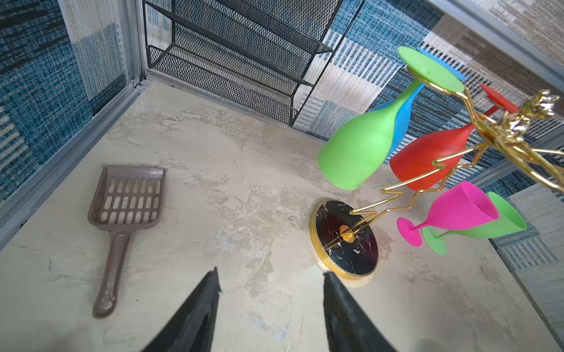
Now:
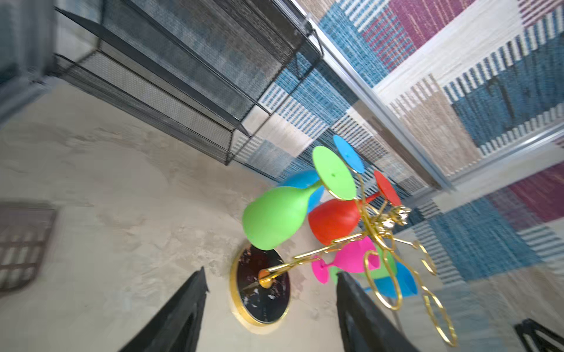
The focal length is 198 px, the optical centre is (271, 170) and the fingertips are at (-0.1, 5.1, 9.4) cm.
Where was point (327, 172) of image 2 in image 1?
[420, 67]
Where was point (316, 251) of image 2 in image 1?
[413, 180]
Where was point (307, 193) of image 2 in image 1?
[393, 109]
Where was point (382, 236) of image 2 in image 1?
[511, 142]
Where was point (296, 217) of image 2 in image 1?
[383, 142]
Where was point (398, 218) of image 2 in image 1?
[537, 112]
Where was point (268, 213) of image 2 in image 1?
[349, 143]
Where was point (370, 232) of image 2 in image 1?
[492, 139]
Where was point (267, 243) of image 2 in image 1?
[350, 179]
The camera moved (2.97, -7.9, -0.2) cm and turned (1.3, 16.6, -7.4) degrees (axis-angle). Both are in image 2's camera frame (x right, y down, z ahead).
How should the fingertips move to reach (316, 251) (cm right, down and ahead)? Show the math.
In image 1: (413, 180)
Lens distortion: small, but non-square pixels can throw off triangulation
Depth ≈ 30.3 cm
Right of the camera ≈ 7.1 cm
Down from the camera ≈ 11.7 cm
Offset = (right, down, depth) - fingertips = (7.1, 11.7, 30.3) - (-0.1, 5.1, 9.4) = (7.2, 6.6, 20.9) cm
Is that point where the fingertips would close? no
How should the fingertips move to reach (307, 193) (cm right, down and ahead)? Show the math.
In image 1: (393, 109)
Lens distortion: small, but non-square pixels can throw off triangulation
Depth ≈ 27.8 cm
Right of the camera ≈ 5.1 cm
Down from the camera ≈ 3.0 cm
Offset = (right, down, depth) - fingertips = (5.1, 3.0, 27.8) - (-0.1, 5.1, 9.4) = (5.2, -2.1, 18.4) cm
Is that point where the fingertips would close? no
